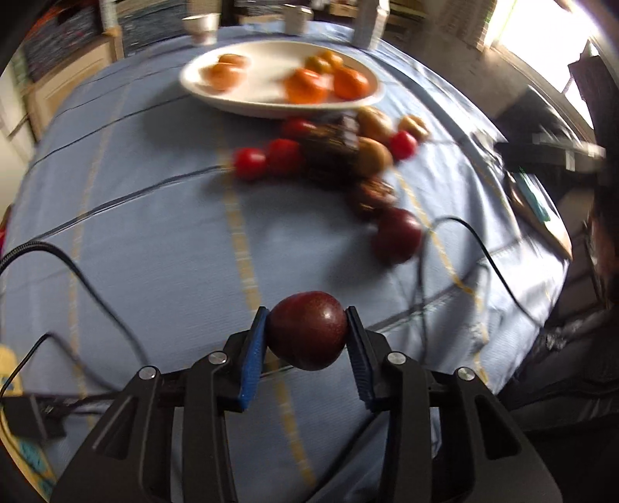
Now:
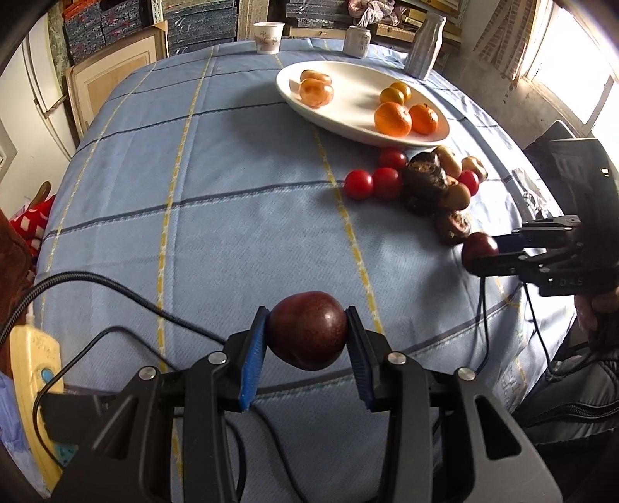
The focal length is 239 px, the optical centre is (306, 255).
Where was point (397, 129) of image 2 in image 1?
[306, 96]
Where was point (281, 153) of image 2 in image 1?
[179, 145]
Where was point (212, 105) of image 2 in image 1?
[131, 108]
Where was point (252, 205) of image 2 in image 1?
[144, 205]
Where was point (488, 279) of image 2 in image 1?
[430, 258]
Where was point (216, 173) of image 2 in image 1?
[118, 178]
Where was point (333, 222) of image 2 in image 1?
[214, 211]
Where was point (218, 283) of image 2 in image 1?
[109, 288]
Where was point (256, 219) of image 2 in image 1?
[143, 219]
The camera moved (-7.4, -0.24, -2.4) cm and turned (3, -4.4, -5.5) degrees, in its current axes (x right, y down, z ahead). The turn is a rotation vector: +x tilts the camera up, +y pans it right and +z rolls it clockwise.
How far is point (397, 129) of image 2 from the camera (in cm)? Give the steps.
In image 1: (306, 96)
Lens distortion: too large to triangulate
Depth by eye ≈ 23.0 cm
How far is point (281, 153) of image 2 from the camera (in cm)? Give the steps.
In image 1: (179, 145)
Lens distortion: too large to triangulate
Depth by eye ≈ 23.3 cm
